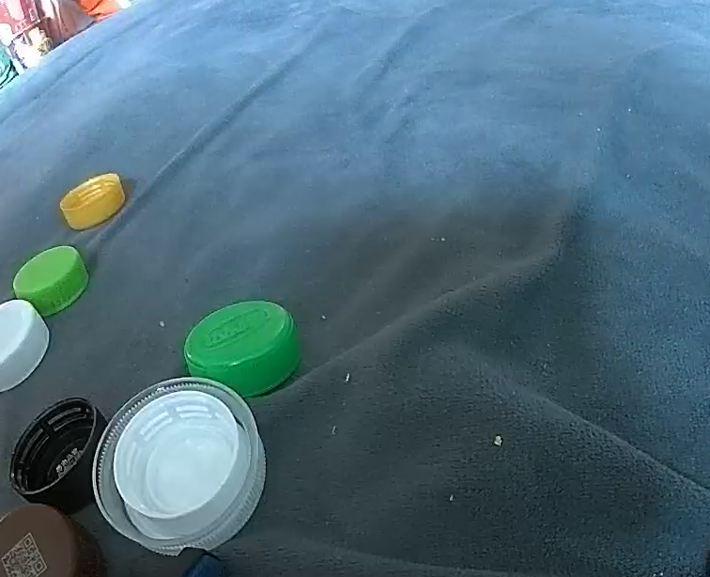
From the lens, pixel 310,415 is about 5 inches away.
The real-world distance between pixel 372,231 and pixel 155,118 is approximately 8 inches.
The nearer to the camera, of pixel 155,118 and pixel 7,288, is pixel 7,288.
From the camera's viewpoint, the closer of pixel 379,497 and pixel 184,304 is pixel 379,497.
